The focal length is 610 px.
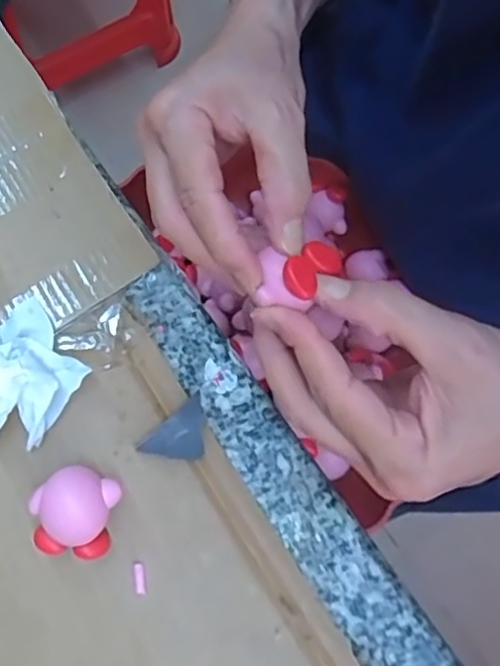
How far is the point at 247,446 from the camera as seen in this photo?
31.3cm

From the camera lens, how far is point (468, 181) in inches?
12.20

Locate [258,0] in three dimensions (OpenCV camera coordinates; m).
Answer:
(0.006, -0.158, 0.270)

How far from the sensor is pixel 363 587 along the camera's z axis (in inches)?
12.28

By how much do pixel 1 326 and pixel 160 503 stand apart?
109mm

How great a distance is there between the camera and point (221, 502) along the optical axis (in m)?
0.304

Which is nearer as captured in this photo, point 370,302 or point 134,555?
point 370,302

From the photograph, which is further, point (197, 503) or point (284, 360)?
point (197, 503)

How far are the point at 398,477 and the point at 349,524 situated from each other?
7.4 centimetres

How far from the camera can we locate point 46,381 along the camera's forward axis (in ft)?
0.910

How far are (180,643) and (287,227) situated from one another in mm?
178

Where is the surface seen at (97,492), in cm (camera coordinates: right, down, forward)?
(-6.6, 6.4, 27.6)

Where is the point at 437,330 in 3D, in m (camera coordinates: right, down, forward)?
(0.066, -0.005, 0.245)

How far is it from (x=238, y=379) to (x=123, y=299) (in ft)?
0.223

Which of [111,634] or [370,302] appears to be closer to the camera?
[370,302]

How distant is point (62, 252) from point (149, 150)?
0.290 feet

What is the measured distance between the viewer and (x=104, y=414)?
0.985 ft

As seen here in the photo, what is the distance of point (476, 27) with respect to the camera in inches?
10.69

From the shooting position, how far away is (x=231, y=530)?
0.992ft

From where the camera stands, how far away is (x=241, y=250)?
0.797 ft

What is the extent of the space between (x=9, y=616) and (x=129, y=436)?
0.086 m
